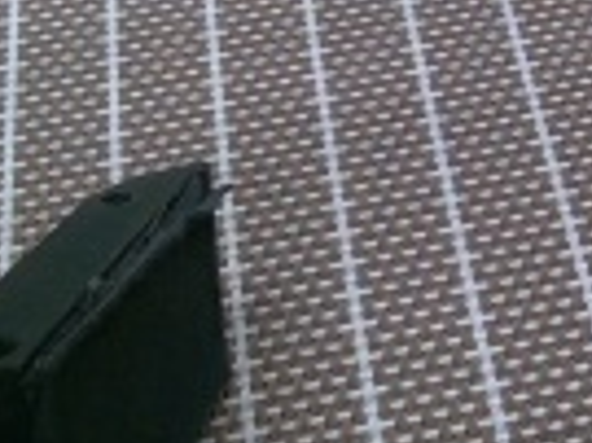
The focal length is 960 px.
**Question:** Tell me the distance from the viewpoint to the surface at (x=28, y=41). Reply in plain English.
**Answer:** The surface at (x=28, y=41) is at a depth of 13.1 cm.

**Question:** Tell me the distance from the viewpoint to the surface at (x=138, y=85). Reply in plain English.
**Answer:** The surface at (x=138, y=85) is at a depth of 12.5 cm.

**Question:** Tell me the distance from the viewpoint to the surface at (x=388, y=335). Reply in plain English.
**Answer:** The surface at (x=388, y=335) is at a depth of 10.4 cm.

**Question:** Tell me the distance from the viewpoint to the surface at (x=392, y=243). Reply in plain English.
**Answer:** The surface at (x=392, y=243) is at a depth of 10.9 cm.

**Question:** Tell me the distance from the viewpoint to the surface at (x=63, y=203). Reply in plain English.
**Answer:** The surface at (x=63, y=203) is at a depth of 11.9 cm.

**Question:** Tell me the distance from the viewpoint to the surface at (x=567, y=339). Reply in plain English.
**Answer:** The surface at (x=567, y=339) is at a depth of 10.0 cm.

